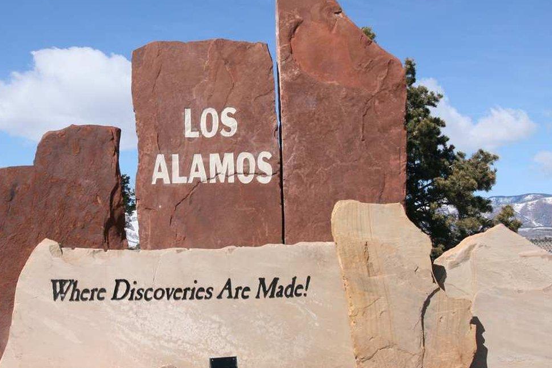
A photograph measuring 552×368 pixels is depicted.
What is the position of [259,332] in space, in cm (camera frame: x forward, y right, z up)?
(828, -18, -161)

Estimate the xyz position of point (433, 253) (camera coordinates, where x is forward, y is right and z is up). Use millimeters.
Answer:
(16103, 3255, -1435)

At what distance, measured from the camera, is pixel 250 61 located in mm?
9237

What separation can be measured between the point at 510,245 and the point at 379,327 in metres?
2.01

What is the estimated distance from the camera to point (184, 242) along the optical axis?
8.90m

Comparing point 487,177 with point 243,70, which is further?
point 487,177

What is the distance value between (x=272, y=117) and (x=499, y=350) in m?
3.67

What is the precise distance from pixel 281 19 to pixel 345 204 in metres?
2.41

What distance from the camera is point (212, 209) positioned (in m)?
8.98

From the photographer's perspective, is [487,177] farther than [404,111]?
Yes

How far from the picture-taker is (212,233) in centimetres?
893

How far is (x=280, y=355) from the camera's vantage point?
8203 mm

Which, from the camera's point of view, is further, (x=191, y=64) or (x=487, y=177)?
(x=487, y=177)

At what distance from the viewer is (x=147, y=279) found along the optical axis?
27.3 feet

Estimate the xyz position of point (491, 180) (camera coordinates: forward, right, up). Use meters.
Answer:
(17.63, 4.83, 0.07)

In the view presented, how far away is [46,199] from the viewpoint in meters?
8.73

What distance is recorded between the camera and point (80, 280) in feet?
27.1

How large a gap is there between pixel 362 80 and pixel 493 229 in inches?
90.5

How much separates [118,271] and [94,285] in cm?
30

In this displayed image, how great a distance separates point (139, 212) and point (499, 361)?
4.38 metres

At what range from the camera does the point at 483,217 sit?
17.9 metres
